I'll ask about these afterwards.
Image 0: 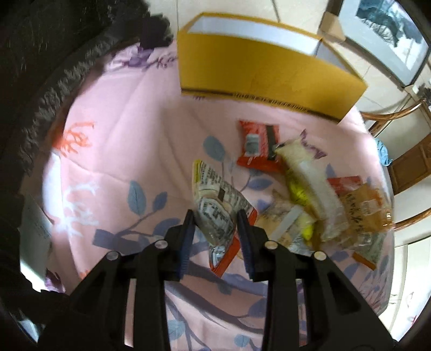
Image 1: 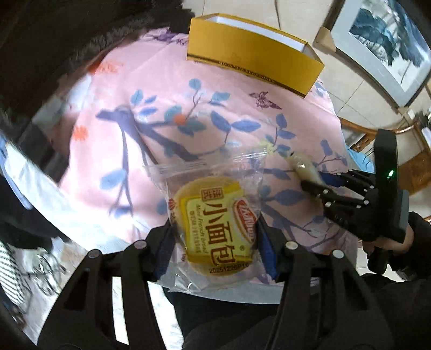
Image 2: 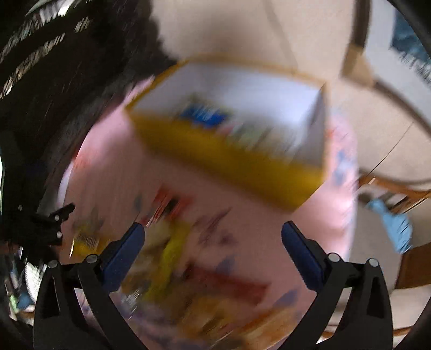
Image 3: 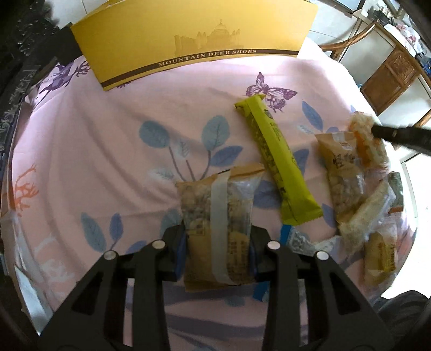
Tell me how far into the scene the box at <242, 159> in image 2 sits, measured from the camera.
The photo places the box at <242, 159> in image 2 at a depth of 21.1 centimeters.

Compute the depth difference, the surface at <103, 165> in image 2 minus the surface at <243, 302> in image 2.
The camera's distance to the surface at <103, 165> in image 2 is greater than its distance to the surface at <243, 302> in image 2 by 15.4 centimeters.

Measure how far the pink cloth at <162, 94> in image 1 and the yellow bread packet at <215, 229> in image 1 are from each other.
The pink cloth at <162, 94> in image 1 and the yellow bread packet at <215, 229> in image 1 sit about 28.6 centimeters from each other.

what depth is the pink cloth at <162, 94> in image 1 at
The camera sees the pink cloth at <162, 94> in image 1 at a depth of 28.6 centimeters.

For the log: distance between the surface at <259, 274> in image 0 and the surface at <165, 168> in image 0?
The surface at <259, 274> in image 0 and the surface at <165, 168> in image 0 are 16.9 centimeters apart.

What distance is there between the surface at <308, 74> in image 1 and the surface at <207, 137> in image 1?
The distance of the surface at <308, 74> in image 1 from the surface at <207, 137> in image 1 is about 29.5 centimeters.

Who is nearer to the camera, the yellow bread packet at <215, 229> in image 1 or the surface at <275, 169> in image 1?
In the depth comparison of the yellow bread packet at <215, 229> in image 1 and the surface at <275, 169> in image 1, the closer one is the yellow bread packet at <215, 229> in image 1.

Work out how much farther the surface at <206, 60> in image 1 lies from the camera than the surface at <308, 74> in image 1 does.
Subtracting the depth of the surface at <308, 74> in image 1 from that of the surface at <206, 60> in image 1 gives 6.0 centimeters.

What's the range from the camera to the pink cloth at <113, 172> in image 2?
The depth at the pink cloth at <113, 172> in image 2 is 32.7 centimeters.

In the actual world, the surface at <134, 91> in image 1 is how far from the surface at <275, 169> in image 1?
As the crow flies, the surface at <134, 91> in image 1 to the surface at <275, 169> in image 1 is 30.7 centimeters.

